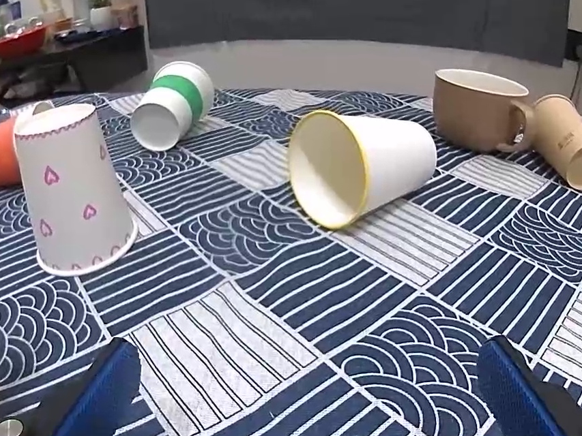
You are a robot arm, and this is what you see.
Input: From this camera angle, which side of the matte tan mug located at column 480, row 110 should you avoid searching to find the yellow-rimmed white cup located at column 366, row 162: left or right?
Output: right
Input: If an object sitting exactly at the photo's centre swapped places with the brown paper cup located at column 563, row 137, which way would the brown paper cup located at column 563, row 137 move, right or left?
Output: left
Input: First claim: the yellow-rimmed white cup located at column 366, row 162 is not nearer the camera than the matte tan mug. Second claim: the matte tan mug is not nearer the camera than the yellow-rimmed white cup located at column 366, row 162. Which is mistaken, the first claim or the second claim?
Output: the first claim
Input: If I want a cropped picture showing the matte tan mug without the yellow-rimmed white cup located at column 366, row 162, should I cut from the left or right side?
Output: left
Input: If a torch held at the camera lights two identical objects, which ends up lit more strongly, the yellow-rimmed white cup located at column 366, row 162 or the matte tan mug?
Output: the yellow-rimmed white cup
Input: To slide the brown paper cup located at column 563, row 137 to the nearest side edge of the photo, which way should it move, right or left?
Output: right
